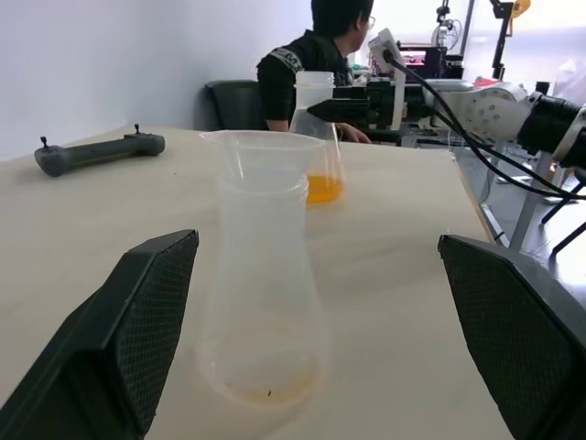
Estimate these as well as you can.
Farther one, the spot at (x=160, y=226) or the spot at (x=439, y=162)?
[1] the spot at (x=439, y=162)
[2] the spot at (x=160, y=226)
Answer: [1]
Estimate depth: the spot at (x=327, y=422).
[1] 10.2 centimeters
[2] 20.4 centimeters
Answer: [2]
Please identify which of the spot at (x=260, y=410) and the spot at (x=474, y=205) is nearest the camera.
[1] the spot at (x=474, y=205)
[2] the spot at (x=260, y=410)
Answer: [2]
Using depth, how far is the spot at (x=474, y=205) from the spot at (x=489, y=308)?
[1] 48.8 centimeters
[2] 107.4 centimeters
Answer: [1]
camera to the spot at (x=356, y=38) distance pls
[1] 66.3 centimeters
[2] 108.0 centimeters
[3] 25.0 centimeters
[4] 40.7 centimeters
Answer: [2]
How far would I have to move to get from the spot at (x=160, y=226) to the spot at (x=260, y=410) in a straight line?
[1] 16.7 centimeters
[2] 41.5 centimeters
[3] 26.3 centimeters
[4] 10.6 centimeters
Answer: [3]
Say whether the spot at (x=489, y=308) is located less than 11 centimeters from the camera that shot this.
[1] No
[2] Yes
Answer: [2]
